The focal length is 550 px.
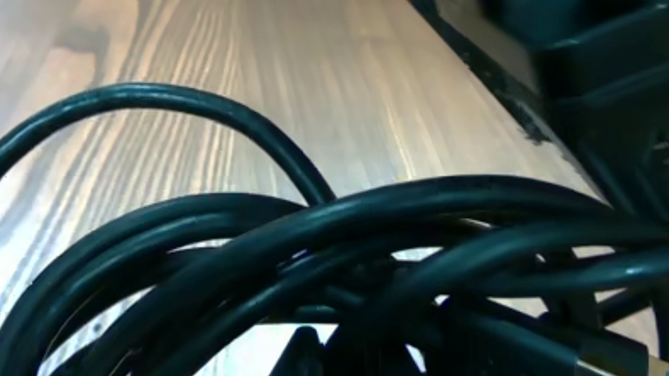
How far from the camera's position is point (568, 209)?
0.098 metres

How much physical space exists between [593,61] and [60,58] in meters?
0.453

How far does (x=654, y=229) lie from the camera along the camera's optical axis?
0.312 feet

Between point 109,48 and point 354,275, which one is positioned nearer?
point 354,275

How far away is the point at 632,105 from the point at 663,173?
23mm

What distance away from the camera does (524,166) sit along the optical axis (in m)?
0.440

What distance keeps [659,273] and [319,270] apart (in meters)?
0.058

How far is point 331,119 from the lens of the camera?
0.441 meters

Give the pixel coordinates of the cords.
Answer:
(239,249)

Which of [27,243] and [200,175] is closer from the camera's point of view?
[27,243]

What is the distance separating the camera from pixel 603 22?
0.077 meters

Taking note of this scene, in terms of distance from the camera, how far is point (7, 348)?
3.98 inches

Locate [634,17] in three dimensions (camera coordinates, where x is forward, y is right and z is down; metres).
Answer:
(0.075, 0.043, -0.024)

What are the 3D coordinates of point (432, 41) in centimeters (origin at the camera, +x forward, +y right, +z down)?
(58.3, 10.7, -15.9)

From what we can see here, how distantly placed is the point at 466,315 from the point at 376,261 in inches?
0.71

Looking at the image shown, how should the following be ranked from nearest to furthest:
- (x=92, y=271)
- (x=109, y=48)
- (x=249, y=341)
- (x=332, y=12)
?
(x=92, y=271), (x=249, y=341), (x=109, y=48), (x=332, y=12)

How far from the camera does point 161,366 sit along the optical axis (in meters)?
0.095

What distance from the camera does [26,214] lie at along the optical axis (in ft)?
1.048
